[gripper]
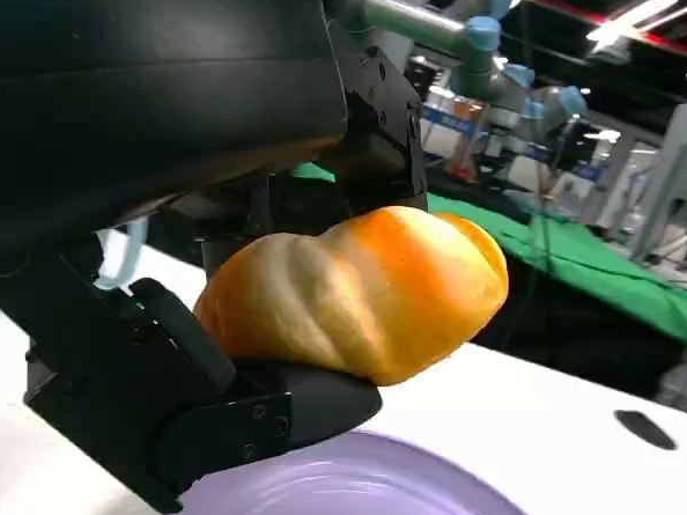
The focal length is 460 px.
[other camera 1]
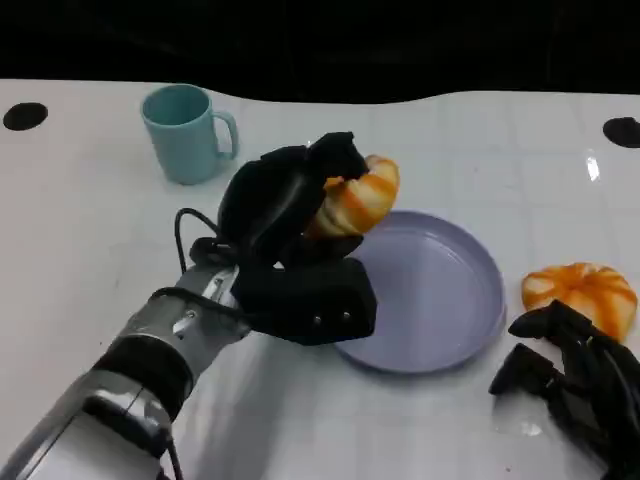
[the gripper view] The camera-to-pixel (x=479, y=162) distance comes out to 115 centimeters.
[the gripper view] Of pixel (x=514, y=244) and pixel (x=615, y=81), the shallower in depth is pixel (x=514, y=244).
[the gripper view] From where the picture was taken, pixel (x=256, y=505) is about 20 centimeters away.
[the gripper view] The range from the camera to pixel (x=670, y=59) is 499 centimeters.
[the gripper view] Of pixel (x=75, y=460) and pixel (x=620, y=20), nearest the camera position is pixel (x=75, y=460).
